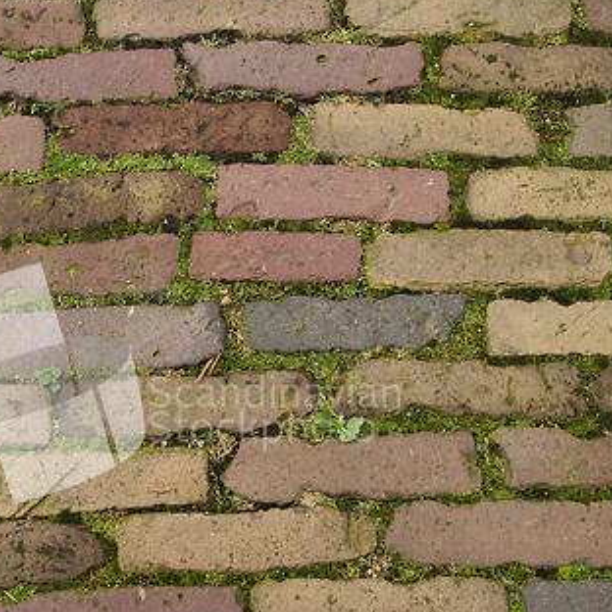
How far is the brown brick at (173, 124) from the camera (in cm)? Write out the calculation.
Endpoints: (55, 127), (291, 127)
Actual span ≈ 20.1 cm
Span in pixels = 291 − 55 = 236 px
Focal length ≈ 1270 px
Distance = focal length × actual span / span in pixels = 1270 × 20.1 / 236 = 108.2 cm
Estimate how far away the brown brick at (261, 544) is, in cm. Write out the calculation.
Endpoints: (117, 547), (376, 537)
Actual span ≈ 21.4 cm
Span in pixels = √((376 − 117)² + (547 − 537)²) = 259 px
Distance = focal length × actual span / span in pixels = 1270 × 21.4 / 259 = 104.9 cm
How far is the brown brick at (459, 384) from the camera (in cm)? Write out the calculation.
Endpoints: (342, 384), (580, 390)
Actual span ≈ 19.9 cm
Span in pixels = √((580 − 342)² + (390 − 384)²) = 238 px
Distance = focal length × actual span / span in pixels = 1270 × 19.9 / 238 = 106.2 cm
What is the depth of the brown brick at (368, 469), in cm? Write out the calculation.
Endpoints: (223, 474), (477, 466)
Actual span ≈ 21.1 cm
Span in pixels = √((477 − 223)² + (474 − 466)²) = 254 px
Distance = focal length × actual span / span in pixels = 1270 × 21.1 / 254 = 105.5 cm
